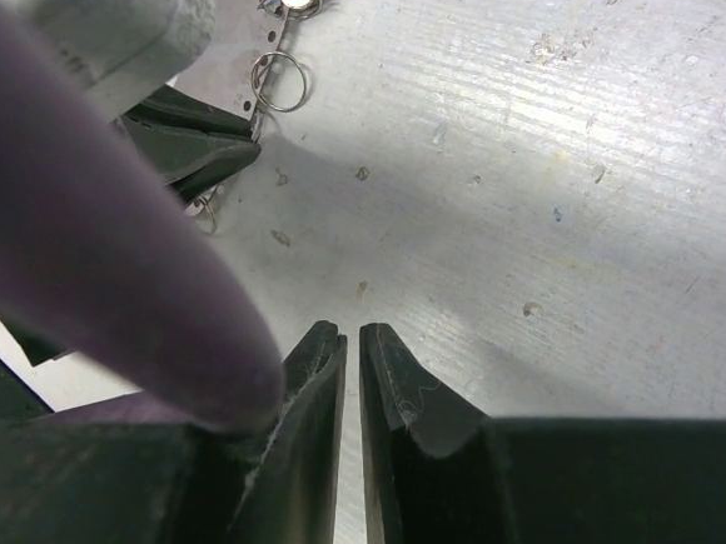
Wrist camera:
Estimate the depth separation of pixel (414, 312) relative to pixel (581, 71). Around 0.032 m, I think.
Give the depth of pixel (717, 349) relative to the camera. I'd say 0.151 m.
Guess how far pixel (434, 379) is from the lens. I'd say 0.098 m.
what is distance of pixel (429, 195) to the camera Approximately 0.190 m.
